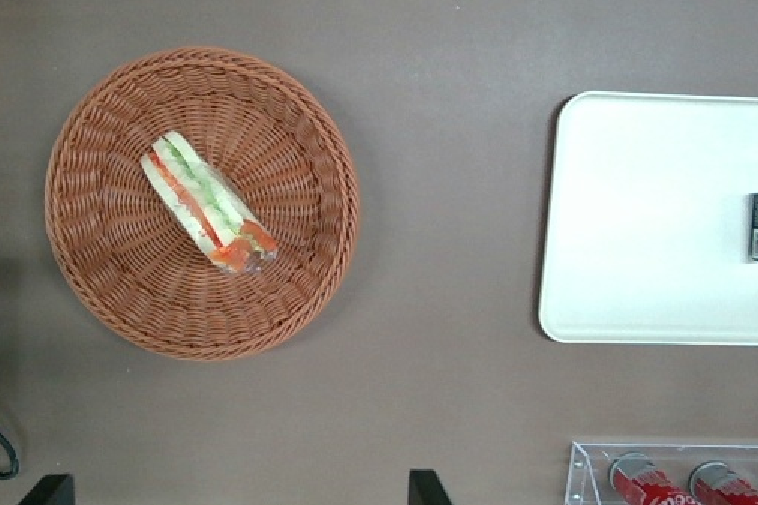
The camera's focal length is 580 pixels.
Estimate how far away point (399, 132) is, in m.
0.592
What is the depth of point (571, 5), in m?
0.576
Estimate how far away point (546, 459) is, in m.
0.666
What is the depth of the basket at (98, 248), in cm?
53.9
